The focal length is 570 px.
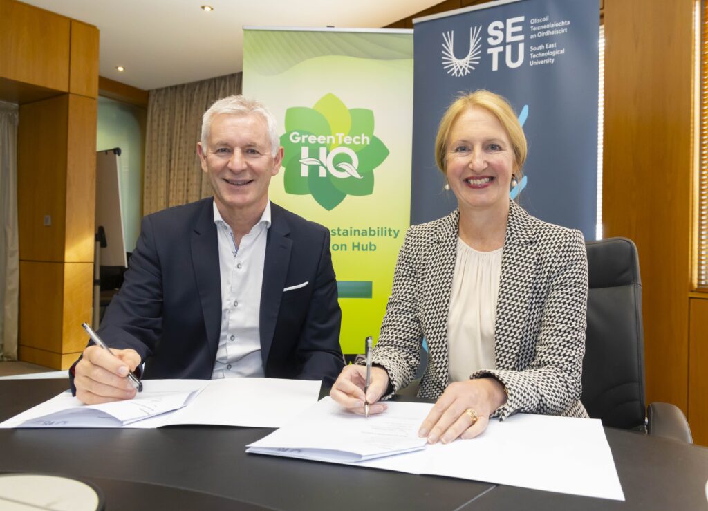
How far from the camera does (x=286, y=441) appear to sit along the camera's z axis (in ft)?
2.85

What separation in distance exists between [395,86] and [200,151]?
1.89 m

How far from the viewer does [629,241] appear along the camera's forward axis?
1.60m

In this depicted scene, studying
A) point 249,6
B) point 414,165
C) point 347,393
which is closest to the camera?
point 347,393

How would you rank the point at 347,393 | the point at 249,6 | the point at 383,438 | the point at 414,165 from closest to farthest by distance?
the point at 383,438 → the point at 347,393 → the point at 414,165 → the point at 249,6

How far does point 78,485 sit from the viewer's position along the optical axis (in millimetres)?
579

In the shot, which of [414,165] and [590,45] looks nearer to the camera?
[590,45]

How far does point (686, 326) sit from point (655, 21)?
1.80 meters

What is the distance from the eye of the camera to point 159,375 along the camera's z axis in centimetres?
178

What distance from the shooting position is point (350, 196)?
11.3 feet

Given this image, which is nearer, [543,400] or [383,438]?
[383,438]

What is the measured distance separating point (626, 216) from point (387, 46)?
1811mm

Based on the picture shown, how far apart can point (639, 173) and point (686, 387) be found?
1271 mm

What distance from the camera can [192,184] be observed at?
25.7 feet

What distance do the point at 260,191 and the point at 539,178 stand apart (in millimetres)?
1704

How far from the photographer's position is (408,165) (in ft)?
11.5

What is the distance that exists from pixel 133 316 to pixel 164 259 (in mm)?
201

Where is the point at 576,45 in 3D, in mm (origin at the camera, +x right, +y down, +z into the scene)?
(1132, -1067, 2904)

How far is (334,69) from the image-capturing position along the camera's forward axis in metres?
3.49

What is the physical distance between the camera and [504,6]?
10.0 ft

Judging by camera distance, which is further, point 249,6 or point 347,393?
point 249,6

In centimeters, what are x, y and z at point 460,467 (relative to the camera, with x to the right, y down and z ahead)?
(15, 29, 79)

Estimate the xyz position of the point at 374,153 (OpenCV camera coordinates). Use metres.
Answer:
(0.12, -0.62, 3.46)
